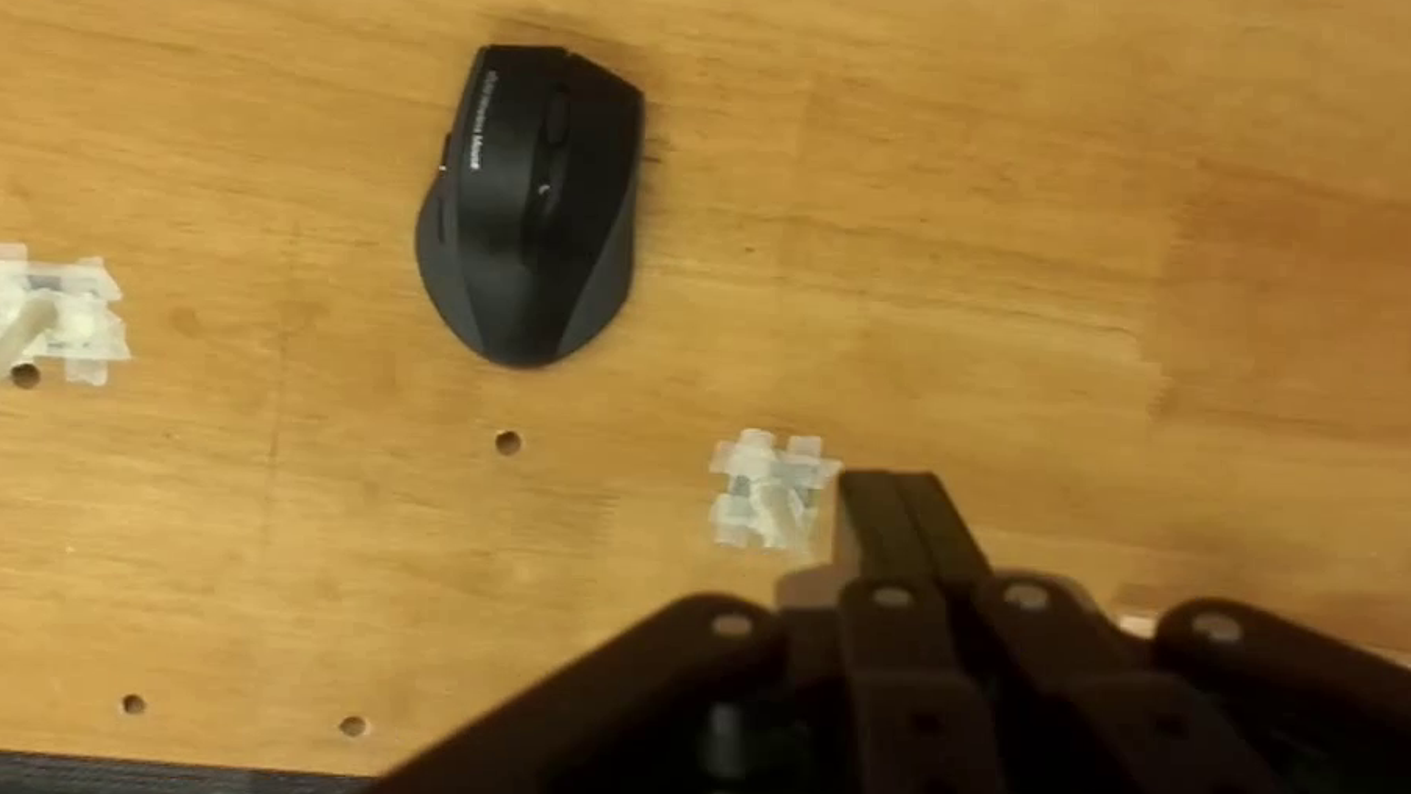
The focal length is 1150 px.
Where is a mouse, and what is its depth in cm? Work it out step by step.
Location: (527, 213)
Opposite edges: (516, 366), (539, 48)
Span in pixels = √((539 - 516)² + (366 - 48)²) = 319 px
Real span ≈ 10.0 cm
Distance from the camera = focal length · real span / span in pixels = 1150 · 10.0 / 319 = 36.1 cm
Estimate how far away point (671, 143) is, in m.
0.38
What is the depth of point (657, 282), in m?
0.39
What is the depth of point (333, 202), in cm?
37.0
